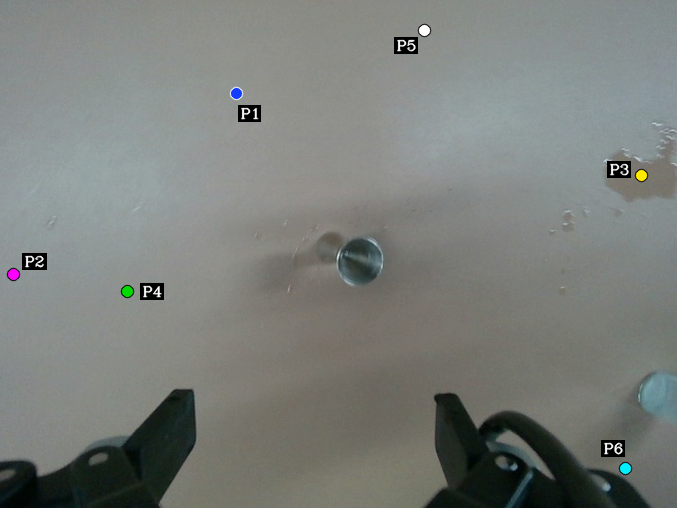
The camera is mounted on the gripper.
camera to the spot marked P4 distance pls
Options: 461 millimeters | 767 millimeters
461 millimeters
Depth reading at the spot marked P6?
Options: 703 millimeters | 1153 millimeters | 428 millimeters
703 millimeters
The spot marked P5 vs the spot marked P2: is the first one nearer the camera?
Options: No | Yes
No
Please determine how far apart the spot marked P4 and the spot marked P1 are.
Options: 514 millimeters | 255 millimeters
255 millimeters
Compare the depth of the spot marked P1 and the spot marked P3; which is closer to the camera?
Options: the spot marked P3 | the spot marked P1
the spot marked P1
